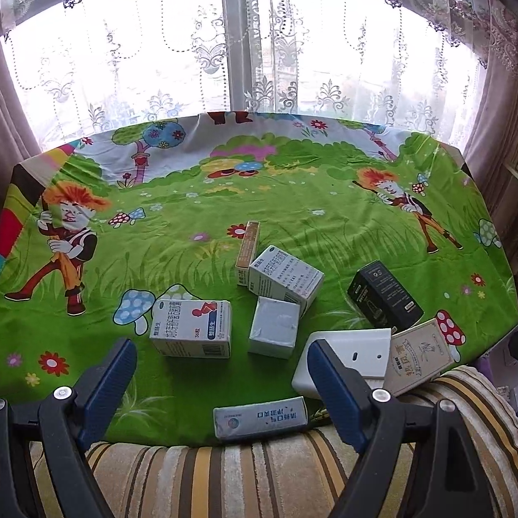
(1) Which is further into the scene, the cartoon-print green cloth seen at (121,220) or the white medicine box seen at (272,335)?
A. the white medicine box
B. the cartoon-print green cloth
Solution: B.
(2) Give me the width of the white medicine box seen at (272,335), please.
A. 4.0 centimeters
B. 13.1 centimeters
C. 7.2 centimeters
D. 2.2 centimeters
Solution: A.
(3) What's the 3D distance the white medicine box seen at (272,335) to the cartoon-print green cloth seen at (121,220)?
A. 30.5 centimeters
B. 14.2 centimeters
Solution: A.
